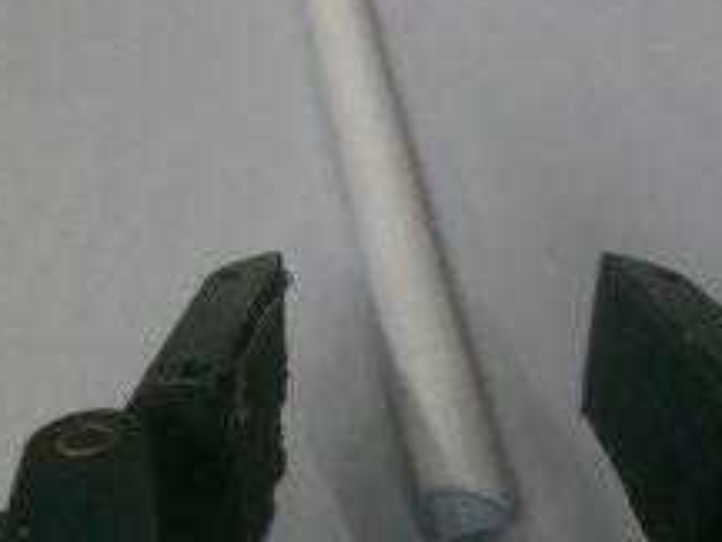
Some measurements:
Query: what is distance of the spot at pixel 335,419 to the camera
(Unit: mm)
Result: Close to 124 mm.
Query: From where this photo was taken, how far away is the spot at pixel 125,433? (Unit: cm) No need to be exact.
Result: The camera is 7 cm from the spot at pixel 125,433.
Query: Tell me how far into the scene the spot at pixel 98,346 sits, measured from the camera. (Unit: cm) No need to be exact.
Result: That's 13 cm.
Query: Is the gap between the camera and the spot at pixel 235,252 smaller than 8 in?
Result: yes
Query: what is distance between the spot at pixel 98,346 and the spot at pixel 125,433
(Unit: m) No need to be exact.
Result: Approximately 0.07 m.
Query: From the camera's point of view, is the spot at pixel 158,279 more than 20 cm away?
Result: no
